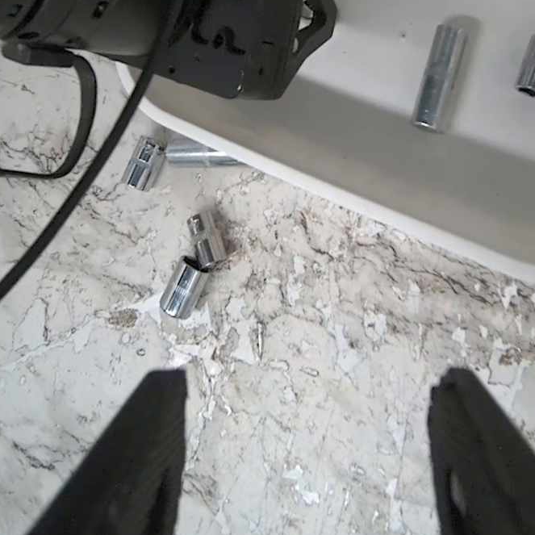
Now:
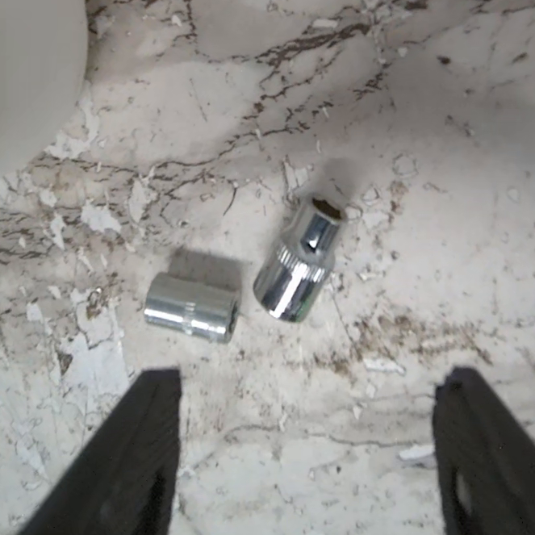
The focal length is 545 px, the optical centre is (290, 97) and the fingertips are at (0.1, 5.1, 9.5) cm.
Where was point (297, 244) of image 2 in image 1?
out of view
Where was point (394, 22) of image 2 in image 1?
out of view
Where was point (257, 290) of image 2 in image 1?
out of view
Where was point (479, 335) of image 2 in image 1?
out of view
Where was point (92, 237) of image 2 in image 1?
[532, 313]
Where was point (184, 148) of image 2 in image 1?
out of view
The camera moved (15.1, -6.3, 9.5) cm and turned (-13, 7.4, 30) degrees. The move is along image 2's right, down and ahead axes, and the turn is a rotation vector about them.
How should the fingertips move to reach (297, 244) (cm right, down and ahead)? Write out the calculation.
Same point in image 1: out of view, so can't triangulate
Depth ≈ 13.8 cm
Right of the camera ≈ 0.2 cm
Down from the camera ≈ 3.5 cm
Offset = (right, down, depth) - fingertips = (0.2, 3.5, 13.8) - (0.1, 5.1, 9.5) = (0.1, -1.6, 4.3) cm
Would closing now pinch that exact spot? no
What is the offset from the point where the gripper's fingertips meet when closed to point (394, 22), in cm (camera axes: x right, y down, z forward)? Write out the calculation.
Same point in image 1: out of view, so can't triangulate
Depth ≈ 14.0 cm
Right of the camera = (x - centre x) * depth / focal length = (394 - 290) * 14.0 / 545 = 2.7 cm
Down from the camera = (y - centre y) * depth / focal length = (22 - 97) * 14.0 / 545 = -1.9 cm
Offset = (right, down, depth) - fingertips = (2.7, -1.9, 14.0) - (0.1, 5.1, 9.5) = (2.6, -7.0, 4.5) cm
Would closing now pinch that exact spot? no
